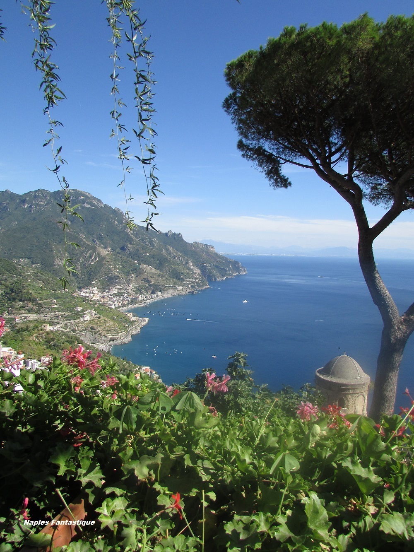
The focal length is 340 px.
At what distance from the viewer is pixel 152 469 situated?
2.41 ft

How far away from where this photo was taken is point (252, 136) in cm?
509

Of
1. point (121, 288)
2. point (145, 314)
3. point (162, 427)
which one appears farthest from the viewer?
point (121, 288)

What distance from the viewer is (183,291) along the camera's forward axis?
68500 mm

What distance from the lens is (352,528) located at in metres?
0.58

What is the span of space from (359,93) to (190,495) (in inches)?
179

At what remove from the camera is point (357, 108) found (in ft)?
13.3

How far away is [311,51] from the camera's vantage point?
4.01m

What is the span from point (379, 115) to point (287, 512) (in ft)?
14.8

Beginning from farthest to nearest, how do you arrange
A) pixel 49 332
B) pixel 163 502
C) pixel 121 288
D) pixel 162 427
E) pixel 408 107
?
pixel 121 288 > pixel 49 332 > pixel 408 107 > pixel 162 427 > pixel 163 502

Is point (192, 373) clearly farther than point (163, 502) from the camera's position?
Yes

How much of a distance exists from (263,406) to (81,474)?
189 centimetres

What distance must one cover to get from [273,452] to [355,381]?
4735 mm

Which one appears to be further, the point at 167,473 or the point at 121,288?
the point at 121,288

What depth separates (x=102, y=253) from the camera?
243 feet

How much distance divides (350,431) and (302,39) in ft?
15.1

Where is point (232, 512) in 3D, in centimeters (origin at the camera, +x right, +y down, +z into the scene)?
(5, 47, 67)

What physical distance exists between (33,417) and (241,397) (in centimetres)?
287

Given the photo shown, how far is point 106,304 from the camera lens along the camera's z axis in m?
53.2

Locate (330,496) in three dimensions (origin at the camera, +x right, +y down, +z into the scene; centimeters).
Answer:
(24, 42, 64)

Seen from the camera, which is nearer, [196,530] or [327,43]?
[196,530]

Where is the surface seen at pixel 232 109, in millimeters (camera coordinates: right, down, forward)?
(374, -2483, 5012)

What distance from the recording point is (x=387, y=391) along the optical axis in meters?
3.46
